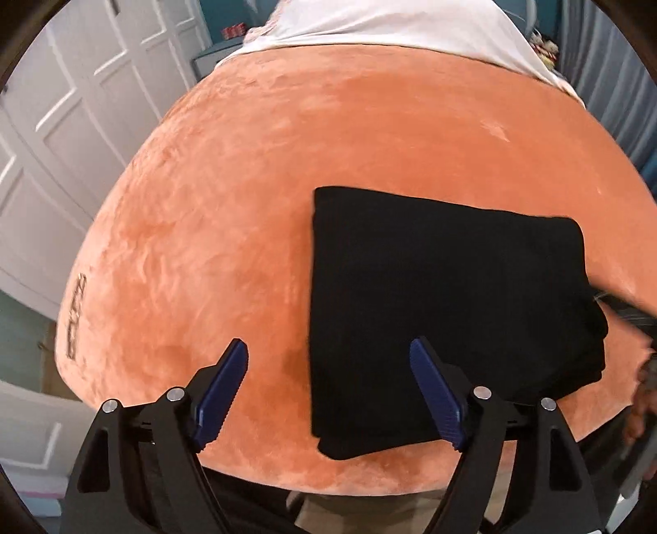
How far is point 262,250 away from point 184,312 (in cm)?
10.7

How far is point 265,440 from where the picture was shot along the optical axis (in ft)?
0.589

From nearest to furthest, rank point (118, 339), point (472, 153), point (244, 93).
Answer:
point (118, 339)
point (472, 153)
point (244, 93)

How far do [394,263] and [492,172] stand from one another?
23.4 cm

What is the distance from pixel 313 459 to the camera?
0.173 metres

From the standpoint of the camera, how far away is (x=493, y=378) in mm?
177

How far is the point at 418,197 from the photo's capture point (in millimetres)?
279

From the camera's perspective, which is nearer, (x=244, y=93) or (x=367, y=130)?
(x=367, y=130)

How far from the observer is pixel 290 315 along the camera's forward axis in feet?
0.740

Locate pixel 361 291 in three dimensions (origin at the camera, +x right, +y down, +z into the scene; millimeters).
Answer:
(28, 14, 224)

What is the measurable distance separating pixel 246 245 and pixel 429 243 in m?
0.191

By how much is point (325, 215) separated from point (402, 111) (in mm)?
291

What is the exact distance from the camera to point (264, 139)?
0.359 metres

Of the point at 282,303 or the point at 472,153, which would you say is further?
the point at 472,153

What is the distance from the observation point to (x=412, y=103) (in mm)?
386

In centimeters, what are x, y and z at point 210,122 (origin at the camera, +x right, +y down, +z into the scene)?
(-24.9, -31.8, 41.4)

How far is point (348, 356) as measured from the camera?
0.200 meters

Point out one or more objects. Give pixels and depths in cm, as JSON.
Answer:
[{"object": "black pants", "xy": [444, 296], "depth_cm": 21.4}, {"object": "orange plush bed cover", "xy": [246, 185], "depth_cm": 31.2}]
